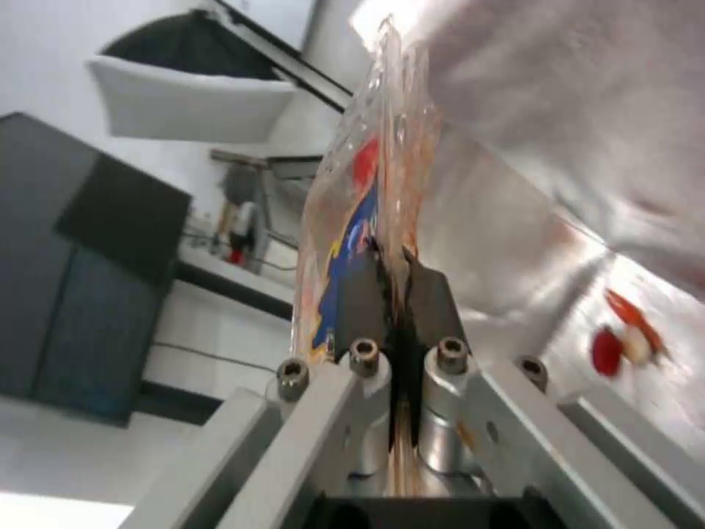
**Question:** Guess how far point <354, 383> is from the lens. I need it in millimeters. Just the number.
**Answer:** 84

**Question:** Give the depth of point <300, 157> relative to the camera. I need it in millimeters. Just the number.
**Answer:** 2764

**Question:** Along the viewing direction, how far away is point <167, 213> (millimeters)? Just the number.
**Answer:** 1263

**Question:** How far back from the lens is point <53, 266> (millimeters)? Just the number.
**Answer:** 855

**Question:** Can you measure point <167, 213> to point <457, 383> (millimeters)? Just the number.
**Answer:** 1370

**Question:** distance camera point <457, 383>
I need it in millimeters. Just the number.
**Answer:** 90

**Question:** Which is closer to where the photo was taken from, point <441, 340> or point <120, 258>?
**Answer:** point <441, 340>

